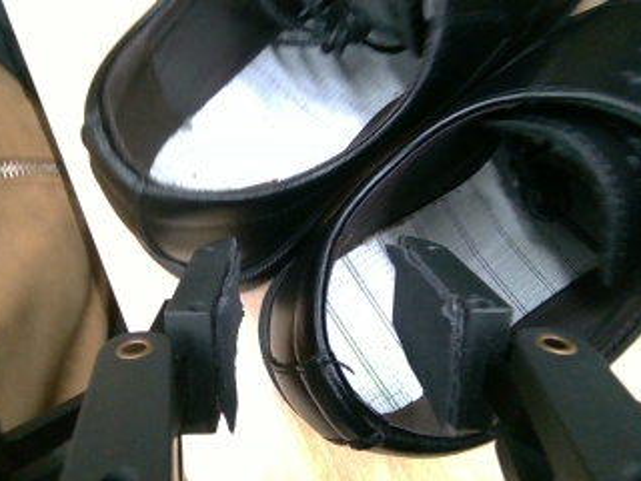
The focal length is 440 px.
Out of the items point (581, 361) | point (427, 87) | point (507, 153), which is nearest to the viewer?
point (581, 361)

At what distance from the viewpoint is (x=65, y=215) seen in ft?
0.773

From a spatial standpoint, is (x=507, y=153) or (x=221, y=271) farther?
(x=507, y=153)

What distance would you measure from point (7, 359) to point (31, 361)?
0.013m

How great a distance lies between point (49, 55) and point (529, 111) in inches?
8.98

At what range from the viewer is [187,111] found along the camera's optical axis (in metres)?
0.210

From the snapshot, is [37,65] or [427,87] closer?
[427,87]

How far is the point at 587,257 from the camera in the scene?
193mm

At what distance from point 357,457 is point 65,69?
23.8 centimetres

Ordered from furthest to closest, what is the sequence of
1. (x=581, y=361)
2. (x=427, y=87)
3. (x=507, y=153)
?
(x=507, y=153) → (x=427, y=87) → (x=581, y=361)

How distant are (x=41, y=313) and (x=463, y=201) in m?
0.216

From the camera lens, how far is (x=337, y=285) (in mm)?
199

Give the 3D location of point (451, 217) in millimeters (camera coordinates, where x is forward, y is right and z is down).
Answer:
(198, 57, -10)

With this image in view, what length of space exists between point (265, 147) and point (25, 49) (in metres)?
0.141

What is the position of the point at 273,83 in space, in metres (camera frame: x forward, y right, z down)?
(0.216, -0.024, -0.079)

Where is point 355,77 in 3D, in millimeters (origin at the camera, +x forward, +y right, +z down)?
(215, 17, -80)

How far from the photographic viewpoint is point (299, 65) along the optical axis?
216 millimetres

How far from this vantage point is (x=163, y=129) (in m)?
0.205

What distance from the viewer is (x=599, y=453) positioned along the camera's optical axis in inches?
2.00

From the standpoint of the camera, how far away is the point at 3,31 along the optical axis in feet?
0.793

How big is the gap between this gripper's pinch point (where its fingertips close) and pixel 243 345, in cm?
10.1

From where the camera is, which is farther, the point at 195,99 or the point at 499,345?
the point at 195,99

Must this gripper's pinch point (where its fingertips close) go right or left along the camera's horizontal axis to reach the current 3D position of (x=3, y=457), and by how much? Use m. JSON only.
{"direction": "left", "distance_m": 0.040}

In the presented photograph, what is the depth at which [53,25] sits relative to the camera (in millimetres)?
219

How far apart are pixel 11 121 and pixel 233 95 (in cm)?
13.5

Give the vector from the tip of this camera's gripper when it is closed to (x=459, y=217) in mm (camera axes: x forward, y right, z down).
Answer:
(86, 62, -17)

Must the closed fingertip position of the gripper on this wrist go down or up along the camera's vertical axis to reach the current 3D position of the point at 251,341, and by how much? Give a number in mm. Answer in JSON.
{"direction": "down", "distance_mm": 40}
